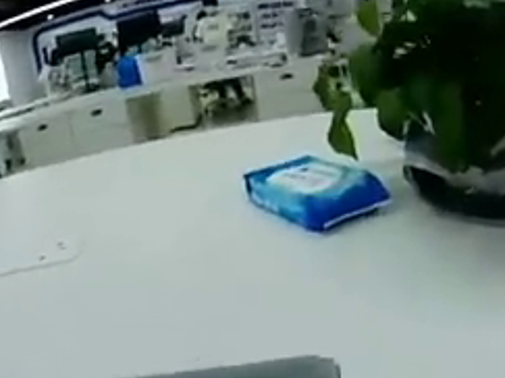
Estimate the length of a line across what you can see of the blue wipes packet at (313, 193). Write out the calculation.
Physical size ≈ 13.7 cm
Edges: (264, 207), (374, 176)
Apparent size = √((374 - 264)² + (207 - 176)²) = 114 px
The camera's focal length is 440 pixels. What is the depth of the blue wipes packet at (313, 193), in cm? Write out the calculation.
Depth = focal length · physical size / apparent size = 440 · 13.7 / 114 = 52.9 cm
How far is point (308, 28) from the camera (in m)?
2.833
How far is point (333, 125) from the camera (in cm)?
53.4
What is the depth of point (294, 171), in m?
0.575
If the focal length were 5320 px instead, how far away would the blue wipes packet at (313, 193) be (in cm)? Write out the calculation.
Depth = focal length · physical size / apparent size = 5320 · 13.7 / 114 = 639.3 cm
